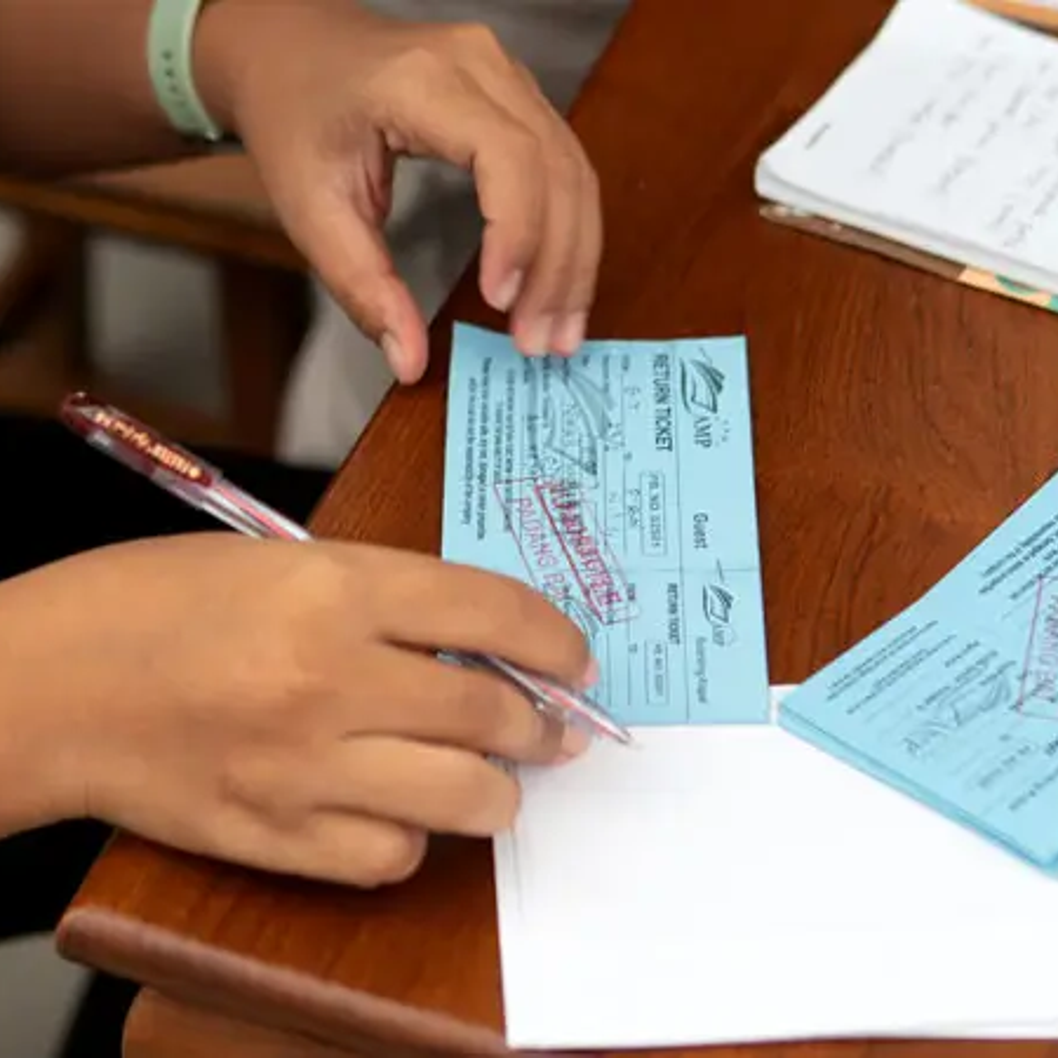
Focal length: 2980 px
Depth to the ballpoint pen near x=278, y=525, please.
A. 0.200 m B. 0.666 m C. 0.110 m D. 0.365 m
B

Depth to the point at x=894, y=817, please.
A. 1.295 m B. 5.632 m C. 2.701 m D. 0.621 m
D

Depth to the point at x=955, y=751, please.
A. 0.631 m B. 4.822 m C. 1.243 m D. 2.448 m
A

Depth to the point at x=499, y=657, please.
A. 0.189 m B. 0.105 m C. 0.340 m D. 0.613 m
D

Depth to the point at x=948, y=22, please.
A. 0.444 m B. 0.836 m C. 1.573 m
B

